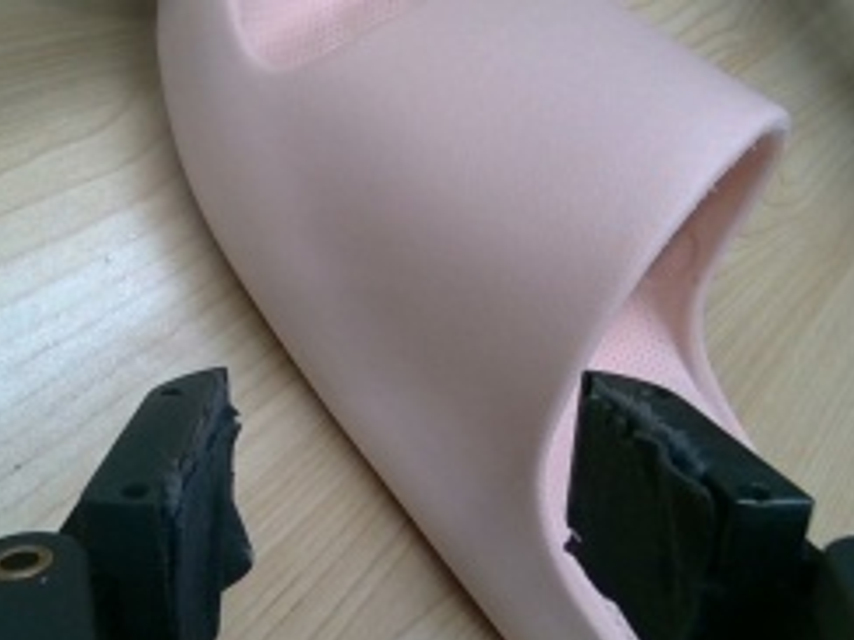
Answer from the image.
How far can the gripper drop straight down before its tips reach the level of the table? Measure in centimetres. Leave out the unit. 6.1
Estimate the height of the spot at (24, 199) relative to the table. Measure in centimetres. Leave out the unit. 0.0
